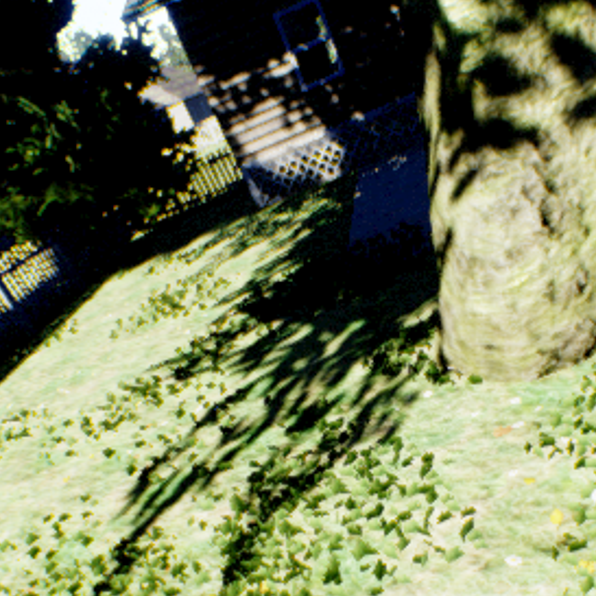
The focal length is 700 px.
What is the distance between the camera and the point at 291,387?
22.8 feet

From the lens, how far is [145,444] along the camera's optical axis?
23.6 feet

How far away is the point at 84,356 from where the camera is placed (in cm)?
1168

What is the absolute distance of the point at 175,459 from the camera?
6.53 meters

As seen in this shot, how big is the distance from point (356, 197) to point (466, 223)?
359 inches

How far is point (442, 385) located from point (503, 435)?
43.2 inches

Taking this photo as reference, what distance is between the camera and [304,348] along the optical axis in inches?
308

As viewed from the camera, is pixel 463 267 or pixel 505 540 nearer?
pixel 505 540

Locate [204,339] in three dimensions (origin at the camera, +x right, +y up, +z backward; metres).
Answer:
(-1.23, -0.64, -9.76)

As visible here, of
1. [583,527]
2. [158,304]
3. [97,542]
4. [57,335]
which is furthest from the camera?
[57,335]

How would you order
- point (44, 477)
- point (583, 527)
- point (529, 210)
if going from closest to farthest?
point (583, 527)
point (529, 210)
point (44, 477)

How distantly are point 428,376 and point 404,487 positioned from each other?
1550 mm

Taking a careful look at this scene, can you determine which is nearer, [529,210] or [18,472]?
[529,210]

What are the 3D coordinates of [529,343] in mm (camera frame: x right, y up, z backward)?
(1707, -348, -5008)

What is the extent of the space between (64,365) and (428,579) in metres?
9.22

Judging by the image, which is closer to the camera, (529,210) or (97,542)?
(529,210)

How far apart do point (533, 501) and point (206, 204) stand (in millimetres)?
20233

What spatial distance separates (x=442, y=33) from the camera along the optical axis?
5.31m

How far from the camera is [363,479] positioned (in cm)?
469

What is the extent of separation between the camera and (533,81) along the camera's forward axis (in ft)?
16.6

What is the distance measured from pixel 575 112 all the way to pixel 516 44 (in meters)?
0.61

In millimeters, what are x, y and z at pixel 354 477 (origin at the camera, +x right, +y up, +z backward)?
(415, -1305, -4893)

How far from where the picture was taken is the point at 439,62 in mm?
5446
